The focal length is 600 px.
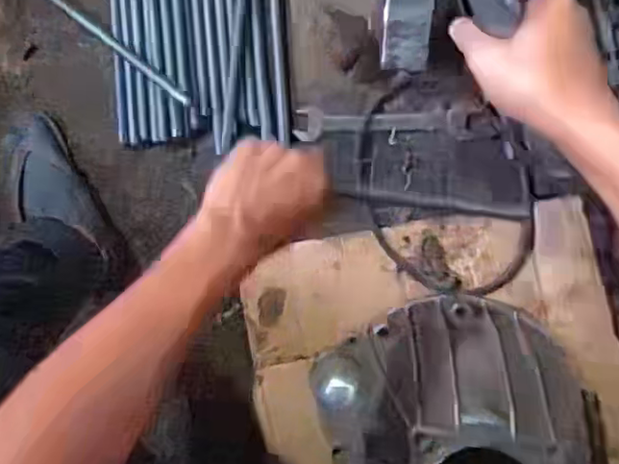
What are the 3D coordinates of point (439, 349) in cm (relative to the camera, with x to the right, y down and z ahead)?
(13.9, 12.4, 71.5)

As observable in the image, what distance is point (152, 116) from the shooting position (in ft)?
2.50

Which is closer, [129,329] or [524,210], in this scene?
[129,329]

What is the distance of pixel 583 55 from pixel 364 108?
1.397 ft

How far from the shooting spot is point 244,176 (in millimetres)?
431

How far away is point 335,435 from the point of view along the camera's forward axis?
0.77 metres

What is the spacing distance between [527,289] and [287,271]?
30.0 centimetres

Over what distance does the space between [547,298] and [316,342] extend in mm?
293

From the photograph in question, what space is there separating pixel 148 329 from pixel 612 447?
66.7 centimetres

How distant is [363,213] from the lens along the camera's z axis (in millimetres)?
801

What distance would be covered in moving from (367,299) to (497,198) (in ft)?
0.68

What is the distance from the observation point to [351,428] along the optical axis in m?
0.76

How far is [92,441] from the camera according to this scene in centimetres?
32.7

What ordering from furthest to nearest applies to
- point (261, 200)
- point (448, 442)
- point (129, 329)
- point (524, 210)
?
point (524, 210) > point (448, 442) > point (261, 200) > point (129, 329)

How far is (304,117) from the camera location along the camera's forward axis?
772 mm

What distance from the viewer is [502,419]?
2.199 ft

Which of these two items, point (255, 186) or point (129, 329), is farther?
point (255, 186)

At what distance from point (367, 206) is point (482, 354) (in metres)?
0.22

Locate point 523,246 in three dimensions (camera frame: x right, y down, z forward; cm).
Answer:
(26.4, 1.2, 80.3)

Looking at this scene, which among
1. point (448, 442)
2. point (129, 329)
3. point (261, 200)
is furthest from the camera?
point (448, 442)

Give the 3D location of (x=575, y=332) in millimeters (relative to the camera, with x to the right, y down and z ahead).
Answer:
(323, 117, 815)

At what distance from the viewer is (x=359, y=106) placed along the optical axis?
776 mm

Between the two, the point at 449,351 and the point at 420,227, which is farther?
the point at 420,227
